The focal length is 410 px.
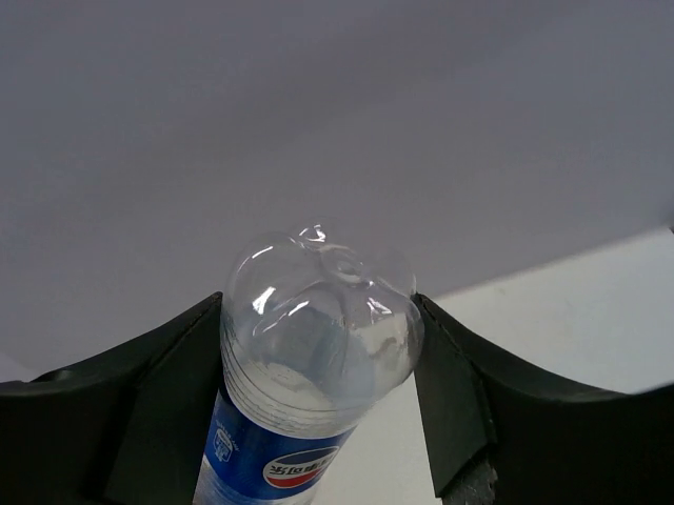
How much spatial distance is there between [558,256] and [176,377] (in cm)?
54.0

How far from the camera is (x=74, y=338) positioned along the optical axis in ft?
2.336

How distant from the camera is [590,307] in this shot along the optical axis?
0.499 meters

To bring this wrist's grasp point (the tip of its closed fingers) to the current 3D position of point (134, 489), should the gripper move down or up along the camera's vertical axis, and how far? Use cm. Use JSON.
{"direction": "down", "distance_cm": 2.8}

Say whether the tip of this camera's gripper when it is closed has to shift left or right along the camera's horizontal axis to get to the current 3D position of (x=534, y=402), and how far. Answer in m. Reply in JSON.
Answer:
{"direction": "right", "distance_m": 0.033}

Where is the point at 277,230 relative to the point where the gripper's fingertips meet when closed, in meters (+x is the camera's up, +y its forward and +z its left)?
(0.053, 0.383, 0.071)

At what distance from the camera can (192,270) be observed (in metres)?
0.589

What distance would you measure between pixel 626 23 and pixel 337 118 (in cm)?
27.0

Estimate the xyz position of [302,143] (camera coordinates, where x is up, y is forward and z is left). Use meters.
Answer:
(0.127, 0.453, 0.038)

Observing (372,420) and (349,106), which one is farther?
(372,420)

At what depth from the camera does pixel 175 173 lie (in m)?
0.488

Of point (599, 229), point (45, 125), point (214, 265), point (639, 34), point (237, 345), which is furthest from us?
point (214, 265)

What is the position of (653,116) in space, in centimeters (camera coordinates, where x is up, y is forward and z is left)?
(14.3, 40.7, -31.6)

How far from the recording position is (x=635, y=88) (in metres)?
0.392

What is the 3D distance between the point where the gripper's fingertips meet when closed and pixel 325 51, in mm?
323

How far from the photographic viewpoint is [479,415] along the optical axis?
7.4 centimetres

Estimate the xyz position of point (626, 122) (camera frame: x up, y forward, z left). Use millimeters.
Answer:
(138, 413, -293)

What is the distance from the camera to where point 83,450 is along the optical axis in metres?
0.062

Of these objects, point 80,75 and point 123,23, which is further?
point 80,75

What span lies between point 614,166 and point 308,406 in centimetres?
46.2

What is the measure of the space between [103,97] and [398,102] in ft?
1.026

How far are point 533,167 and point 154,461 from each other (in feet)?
1.537

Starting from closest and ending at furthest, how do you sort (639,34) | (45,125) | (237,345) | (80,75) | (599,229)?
(237,345), (639,34), (80,75), (45,125), (599,229)

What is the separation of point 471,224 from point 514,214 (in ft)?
0.167

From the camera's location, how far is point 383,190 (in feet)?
1.588

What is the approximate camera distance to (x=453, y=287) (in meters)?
0.575

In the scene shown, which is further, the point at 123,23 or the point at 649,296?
the point at 649,296
